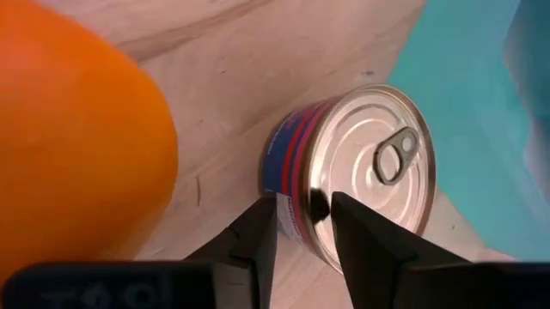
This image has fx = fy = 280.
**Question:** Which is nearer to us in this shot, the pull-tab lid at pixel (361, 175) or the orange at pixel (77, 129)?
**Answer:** orange

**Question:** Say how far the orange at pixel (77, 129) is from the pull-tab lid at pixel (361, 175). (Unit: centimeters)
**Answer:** 10.8

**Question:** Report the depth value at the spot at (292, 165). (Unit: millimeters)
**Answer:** 113

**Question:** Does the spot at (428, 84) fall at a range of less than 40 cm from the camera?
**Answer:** Yes

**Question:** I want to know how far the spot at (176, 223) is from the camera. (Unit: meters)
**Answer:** 0.116

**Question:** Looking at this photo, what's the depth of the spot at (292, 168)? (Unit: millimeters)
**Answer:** 113

